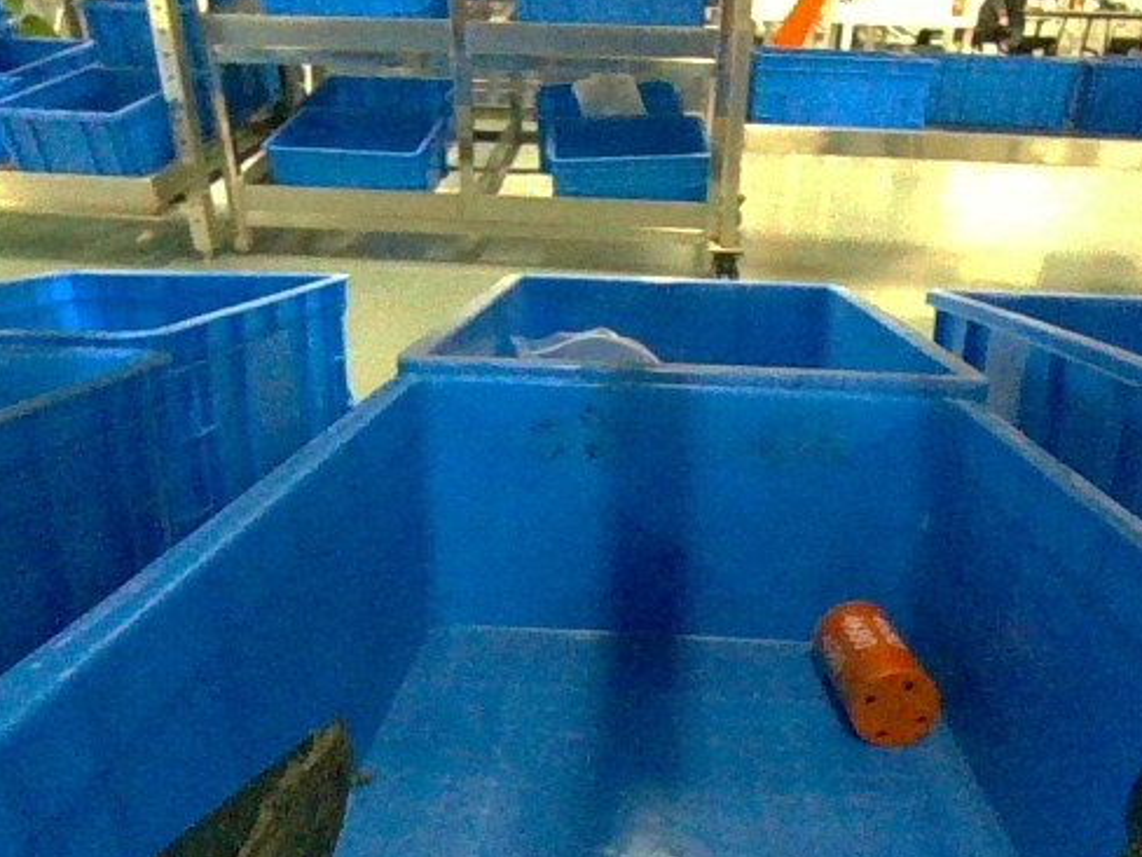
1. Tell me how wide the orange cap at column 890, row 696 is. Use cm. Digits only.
4.3
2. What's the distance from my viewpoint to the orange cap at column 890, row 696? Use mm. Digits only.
461
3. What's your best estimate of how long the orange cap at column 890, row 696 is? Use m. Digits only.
0.081
